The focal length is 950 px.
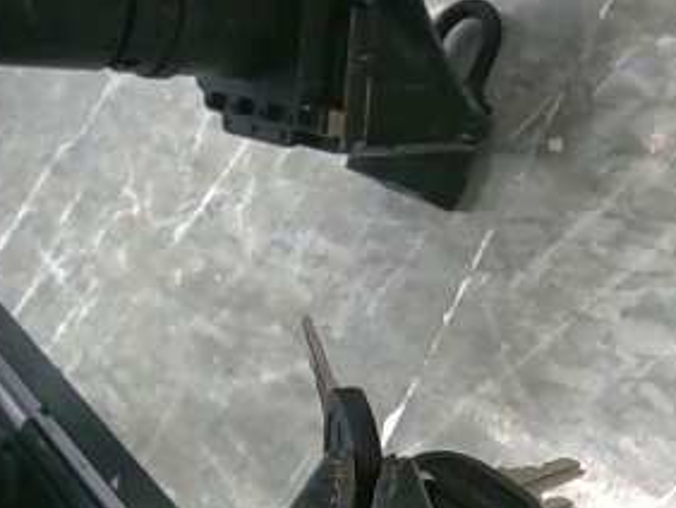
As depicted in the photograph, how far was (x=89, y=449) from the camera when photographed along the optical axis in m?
0.57

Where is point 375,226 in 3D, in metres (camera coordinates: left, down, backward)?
(-0.018, -0.012, -0.444)

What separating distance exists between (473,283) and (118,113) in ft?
1.00

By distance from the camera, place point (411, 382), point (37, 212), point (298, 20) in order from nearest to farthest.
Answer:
point (298, 20), point (411, 382), point (37, 212)

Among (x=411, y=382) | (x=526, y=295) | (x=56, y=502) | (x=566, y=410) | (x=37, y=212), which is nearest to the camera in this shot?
(x=566, y=410)

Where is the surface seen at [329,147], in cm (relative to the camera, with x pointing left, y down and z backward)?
(0.2, -3.7, -34.4)

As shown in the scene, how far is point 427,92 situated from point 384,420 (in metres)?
0.14

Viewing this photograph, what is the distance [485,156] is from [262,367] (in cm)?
15.8

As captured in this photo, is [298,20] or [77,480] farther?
[77,480]

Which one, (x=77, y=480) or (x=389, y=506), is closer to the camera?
(x=389, y=506)

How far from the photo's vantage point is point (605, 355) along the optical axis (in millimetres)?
349

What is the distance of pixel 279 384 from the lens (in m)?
0.47

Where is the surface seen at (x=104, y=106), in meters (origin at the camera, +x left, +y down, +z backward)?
(0.148, -0.092, -0.626)

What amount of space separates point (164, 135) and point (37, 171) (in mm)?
143

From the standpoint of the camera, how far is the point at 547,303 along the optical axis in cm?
37.2

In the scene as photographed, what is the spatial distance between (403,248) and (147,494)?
218mm

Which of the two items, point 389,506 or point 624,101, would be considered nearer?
point 389,506

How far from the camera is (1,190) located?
27.69 inches

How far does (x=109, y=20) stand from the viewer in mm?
292

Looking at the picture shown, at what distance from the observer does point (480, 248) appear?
0.40 meters

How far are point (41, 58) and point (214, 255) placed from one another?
0.24 metres

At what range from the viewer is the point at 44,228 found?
0.65 m

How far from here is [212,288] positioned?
518mm
